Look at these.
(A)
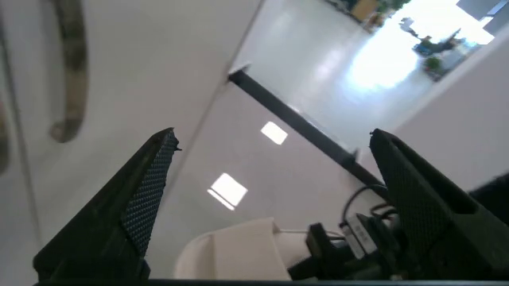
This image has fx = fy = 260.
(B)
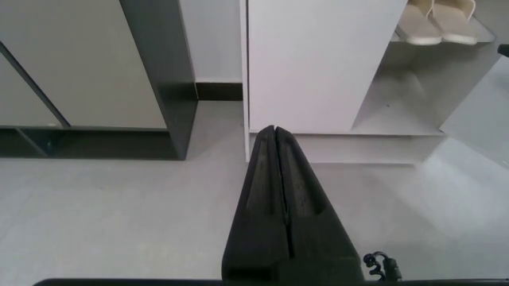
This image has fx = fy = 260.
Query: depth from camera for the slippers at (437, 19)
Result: 56.4 cm
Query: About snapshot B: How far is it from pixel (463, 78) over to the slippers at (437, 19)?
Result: 16.0 cm
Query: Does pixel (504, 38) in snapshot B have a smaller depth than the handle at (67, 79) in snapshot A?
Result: no
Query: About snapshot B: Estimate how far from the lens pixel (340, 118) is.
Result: 66.7 cm
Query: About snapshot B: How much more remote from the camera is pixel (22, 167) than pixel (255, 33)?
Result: 30.7 cm
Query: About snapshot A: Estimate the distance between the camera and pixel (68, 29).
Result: 17.3 cm
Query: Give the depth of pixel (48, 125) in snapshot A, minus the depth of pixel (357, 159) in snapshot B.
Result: -62.3 cm
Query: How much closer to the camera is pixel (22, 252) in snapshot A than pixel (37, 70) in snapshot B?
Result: 31.4 cm
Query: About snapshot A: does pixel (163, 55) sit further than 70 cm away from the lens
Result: no
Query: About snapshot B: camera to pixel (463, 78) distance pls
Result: 61.4 cm
